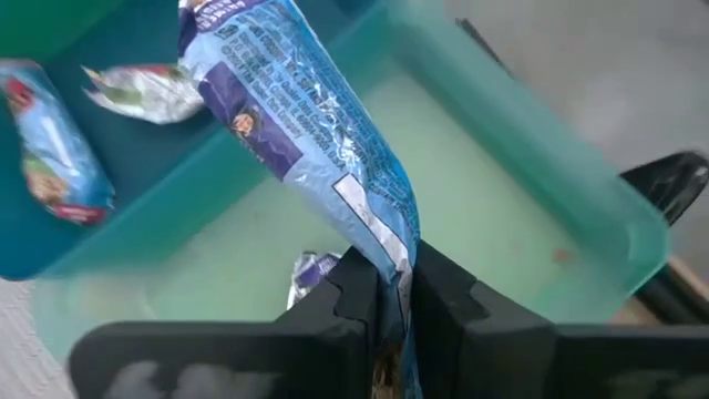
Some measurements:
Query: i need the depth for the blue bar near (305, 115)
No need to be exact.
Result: Approximately 3 inches.
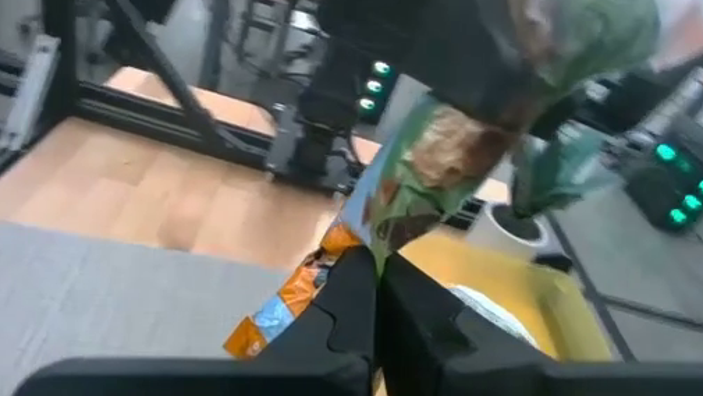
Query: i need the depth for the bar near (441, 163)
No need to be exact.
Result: Approximately 4 inches.
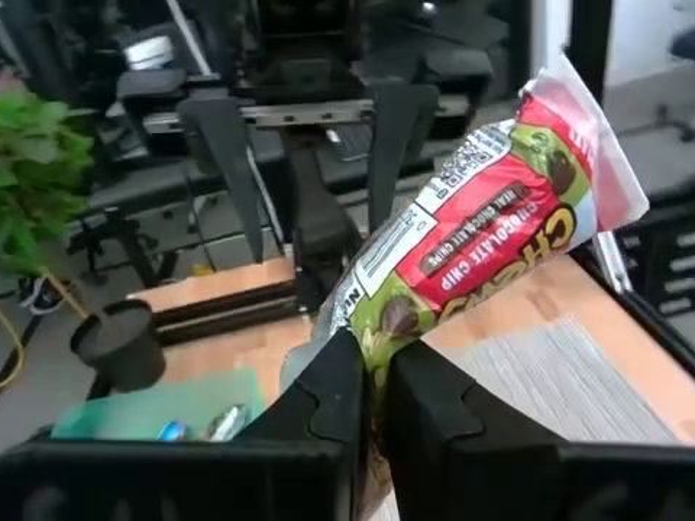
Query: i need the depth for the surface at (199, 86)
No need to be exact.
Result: Approximately 9 inches.
